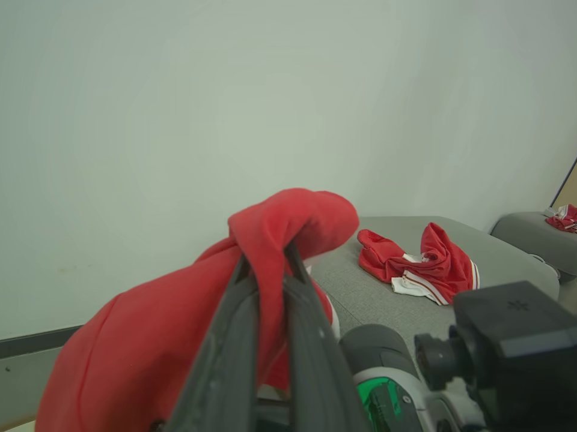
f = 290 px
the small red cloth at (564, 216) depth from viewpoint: 172.6 centimetres
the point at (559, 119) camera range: 191.2 centimetres
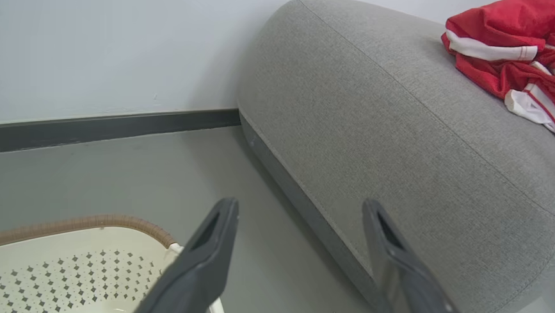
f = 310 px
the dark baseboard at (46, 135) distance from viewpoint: 49.3 centimetres
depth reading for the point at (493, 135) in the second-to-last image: 143.8 centimetres
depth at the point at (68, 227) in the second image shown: 27.8 centimetres
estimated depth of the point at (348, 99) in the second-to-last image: 80.0 centimetres
